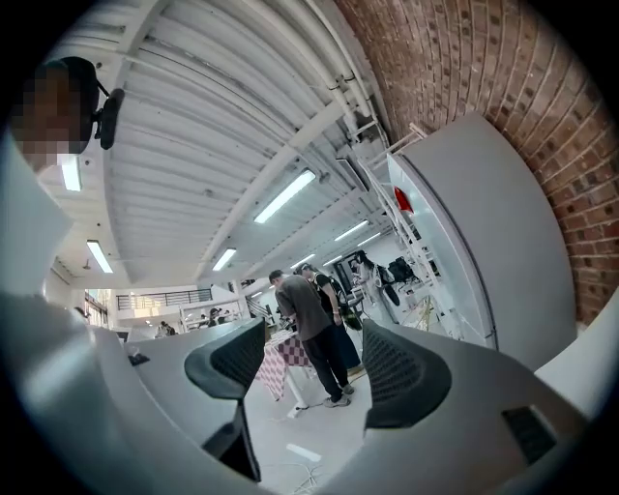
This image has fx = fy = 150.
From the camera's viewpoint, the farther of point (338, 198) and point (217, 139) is point (338, 198).
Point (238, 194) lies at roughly 7 feet from the camera.
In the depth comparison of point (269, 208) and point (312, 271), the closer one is point (312, 271).
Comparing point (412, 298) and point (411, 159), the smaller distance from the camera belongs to point (411, 159).
